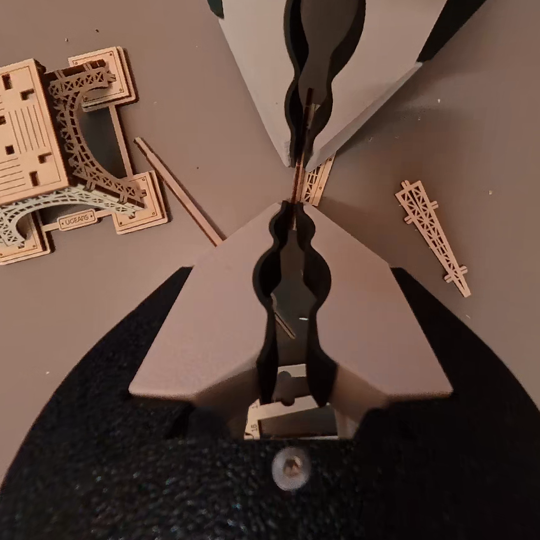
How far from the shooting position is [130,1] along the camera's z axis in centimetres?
14.9

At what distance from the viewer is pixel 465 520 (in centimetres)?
4.6

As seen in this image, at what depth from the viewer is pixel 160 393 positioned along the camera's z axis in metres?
0.069

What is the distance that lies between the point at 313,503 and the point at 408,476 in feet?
0.048

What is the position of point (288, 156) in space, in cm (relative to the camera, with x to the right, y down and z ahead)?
(0.8, -4.8, 13.3)

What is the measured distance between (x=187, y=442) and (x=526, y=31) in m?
0.205

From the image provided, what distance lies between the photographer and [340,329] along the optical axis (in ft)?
0.258

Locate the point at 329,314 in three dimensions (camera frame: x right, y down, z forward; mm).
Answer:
(15, 10, 82)

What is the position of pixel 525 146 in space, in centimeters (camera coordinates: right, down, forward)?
(12.0, -5.8, 14.1)

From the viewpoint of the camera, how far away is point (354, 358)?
2.83 inches

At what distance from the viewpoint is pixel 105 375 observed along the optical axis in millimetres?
72

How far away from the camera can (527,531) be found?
45 millimetres

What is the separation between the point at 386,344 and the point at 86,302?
0.150 metres

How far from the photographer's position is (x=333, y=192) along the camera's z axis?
153mm

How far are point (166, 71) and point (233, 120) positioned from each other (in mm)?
39

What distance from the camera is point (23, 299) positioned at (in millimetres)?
173
